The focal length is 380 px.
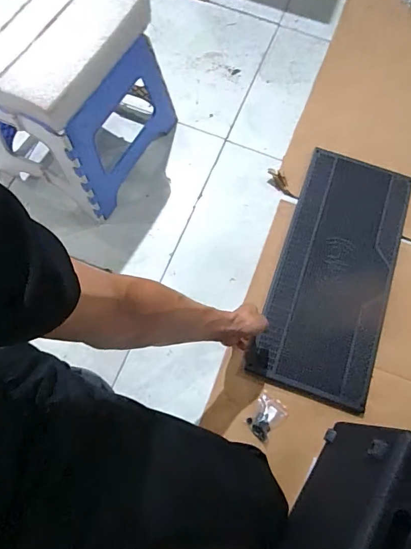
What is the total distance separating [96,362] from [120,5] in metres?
0.592

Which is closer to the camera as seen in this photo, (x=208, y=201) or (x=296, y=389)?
(x=296, y=389)

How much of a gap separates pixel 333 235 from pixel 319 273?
9.1 centimetres

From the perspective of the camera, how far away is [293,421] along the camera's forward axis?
2.289ft

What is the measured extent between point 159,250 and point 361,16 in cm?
83.2

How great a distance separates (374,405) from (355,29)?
936 millimetres

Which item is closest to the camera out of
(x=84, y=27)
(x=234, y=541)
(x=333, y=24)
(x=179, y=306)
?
(x=179, y=306)

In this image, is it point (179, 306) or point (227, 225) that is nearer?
point (179, 306)

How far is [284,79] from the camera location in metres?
0.942

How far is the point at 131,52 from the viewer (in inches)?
26.26

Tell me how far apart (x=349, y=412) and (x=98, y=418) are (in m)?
0.460

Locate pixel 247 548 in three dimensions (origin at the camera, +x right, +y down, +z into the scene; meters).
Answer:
(0.058, 0.374, 0.525)

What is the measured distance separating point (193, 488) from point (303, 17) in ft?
3.666

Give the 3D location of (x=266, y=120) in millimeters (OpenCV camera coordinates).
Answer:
(146, -369, 907)

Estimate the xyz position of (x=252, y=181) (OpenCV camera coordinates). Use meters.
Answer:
(0.107, -0.210, 0.860)

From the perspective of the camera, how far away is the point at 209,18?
3.242 feet

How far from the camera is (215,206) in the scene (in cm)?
84.9

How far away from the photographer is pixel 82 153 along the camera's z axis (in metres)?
0.672

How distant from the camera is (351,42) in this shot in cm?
98.2

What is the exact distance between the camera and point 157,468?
50.1 cm

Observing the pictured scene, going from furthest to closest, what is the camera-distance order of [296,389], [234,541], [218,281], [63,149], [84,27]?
[218,281] > [296,389] > [63,149] > [84,27] > [234,541]

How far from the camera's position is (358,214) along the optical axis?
822 millimetres

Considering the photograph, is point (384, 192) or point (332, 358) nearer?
point (332, 358)
